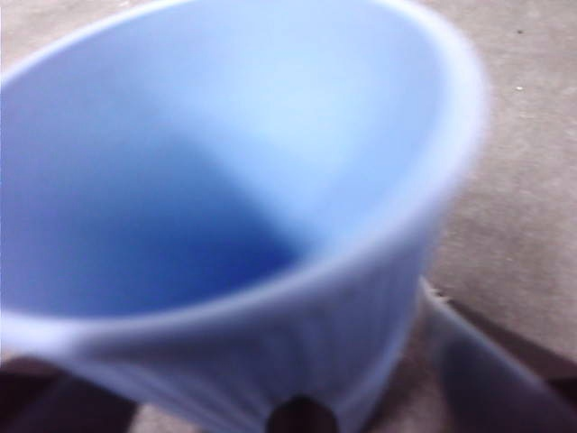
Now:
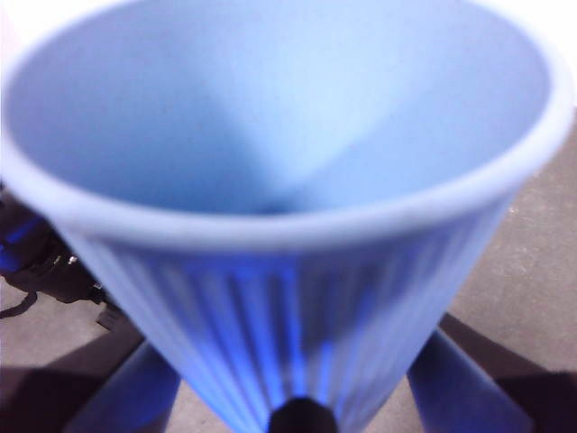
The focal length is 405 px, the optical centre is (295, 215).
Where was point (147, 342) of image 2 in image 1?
on the gripper
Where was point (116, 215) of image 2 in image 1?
moved
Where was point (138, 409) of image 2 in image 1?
on the gripper
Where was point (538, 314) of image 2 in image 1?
out of view
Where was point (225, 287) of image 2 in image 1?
moved
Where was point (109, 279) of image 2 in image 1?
moved
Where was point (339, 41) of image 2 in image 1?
out of view
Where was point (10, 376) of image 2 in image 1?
on the gripper
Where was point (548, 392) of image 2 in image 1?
on the gripper
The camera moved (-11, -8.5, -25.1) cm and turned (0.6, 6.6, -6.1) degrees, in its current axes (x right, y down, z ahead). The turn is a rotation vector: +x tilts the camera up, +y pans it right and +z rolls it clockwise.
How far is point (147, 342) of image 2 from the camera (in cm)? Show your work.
Match in image 1: it moves with the camera, so can't triangulate
Depth ≈ 9.1 cm
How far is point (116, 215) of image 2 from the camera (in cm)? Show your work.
Match in image 1: it moved, so can't triangulate
Depth ≈ 4.8 cm
